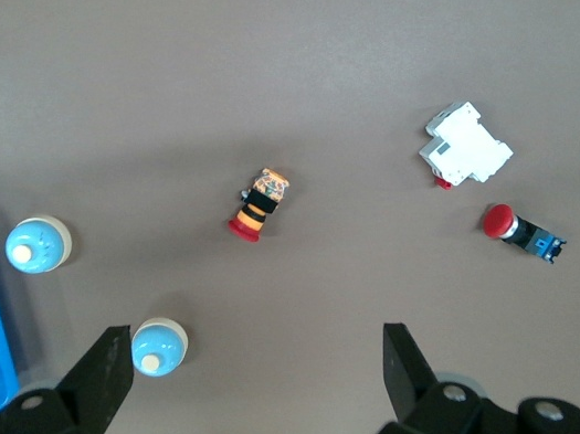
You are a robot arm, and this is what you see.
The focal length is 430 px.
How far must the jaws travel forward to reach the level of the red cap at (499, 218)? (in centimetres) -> 28.6 centimetres
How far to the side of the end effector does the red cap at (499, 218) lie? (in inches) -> right 9.5 inches
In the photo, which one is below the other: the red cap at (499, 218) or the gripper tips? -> the gripper tips
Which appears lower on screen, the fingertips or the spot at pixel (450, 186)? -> the fingertips
